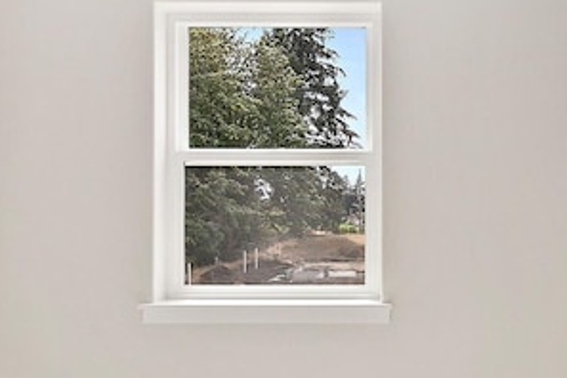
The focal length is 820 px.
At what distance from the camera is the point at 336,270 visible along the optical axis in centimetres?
352

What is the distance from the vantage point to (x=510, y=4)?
3340 mm

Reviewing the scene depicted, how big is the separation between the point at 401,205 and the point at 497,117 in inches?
21.0

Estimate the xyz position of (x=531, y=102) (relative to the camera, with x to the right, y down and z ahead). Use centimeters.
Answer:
(102, -36, 331)

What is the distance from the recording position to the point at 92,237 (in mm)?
3483

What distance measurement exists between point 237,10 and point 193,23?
0.20m

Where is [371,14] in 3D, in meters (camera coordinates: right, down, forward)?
(0.37, -0.74, 3.51)

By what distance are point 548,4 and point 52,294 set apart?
235cm

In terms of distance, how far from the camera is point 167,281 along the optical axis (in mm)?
3564

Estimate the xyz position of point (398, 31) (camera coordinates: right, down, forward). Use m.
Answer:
(0.47, -0.65, 3.39)

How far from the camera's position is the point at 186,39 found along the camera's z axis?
364 centimetres

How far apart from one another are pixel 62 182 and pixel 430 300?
5.16 ft

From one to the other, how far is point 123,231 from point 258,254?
1.83ft

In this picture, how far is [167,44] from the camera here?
3623 mm

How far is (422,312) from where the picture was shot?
332 centimetres

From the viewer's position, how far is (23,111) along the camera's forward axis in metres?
3.53

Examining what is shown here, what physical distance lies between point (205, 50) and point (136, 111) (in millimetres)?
412

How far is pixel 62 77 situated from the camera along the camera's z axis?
3529 millimetres
